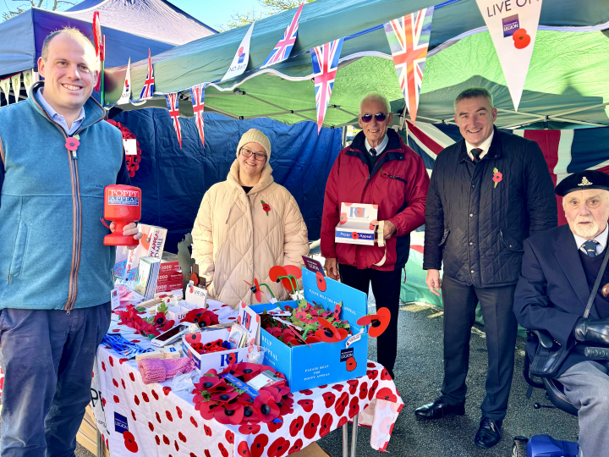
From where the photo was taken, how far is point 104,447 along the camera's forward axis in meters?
2.08

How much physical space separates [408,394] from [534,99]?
8.58ft

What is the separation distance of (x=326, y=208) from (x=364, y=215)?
1.53 feet

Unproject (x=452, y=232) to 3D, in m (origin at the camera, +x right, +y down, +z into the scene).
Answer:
(0.86, 0.02, 2.49)

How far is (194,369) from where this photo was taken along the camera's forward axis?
164 centimetres

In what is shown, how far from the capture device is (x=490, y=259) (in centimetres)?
234

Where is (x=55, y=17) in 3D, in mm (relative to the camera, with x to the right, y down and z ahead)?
(-2444, -2071, 4234)

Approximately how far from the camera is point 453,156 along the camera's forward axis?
8.25 feet

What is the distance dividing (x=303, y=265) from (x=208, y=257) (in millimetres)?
595

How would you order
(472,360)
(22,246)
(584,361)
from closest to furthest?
(22,246)
(584,361)
(472,360)

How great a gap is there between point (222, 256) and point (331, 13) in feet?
4.81

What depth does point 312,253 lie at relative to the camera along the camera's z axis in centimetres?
773

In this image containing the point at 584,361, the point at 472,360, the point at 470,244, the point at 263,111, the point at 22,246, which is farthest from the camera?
the point at 263,111

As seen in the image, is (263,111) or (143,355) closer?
(143,355)

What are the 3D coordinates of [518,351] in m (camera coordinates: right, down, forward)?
(1.98, 1.14, 3.93)

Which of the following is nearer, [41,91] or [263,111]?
[41,91]

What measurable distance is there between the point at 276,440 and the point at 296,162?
559 cm

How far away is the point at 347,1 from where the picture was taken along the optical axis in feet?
7.36

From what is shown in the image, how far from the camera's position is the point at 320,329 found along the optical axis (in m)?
1.57

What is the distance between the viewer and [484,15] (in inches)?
56.0

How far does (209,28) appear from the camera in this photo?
6.65m

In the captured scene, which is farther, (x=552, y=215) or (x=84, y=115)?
(x=552, y=215)

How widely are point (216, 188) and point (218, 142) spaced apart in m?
3.13
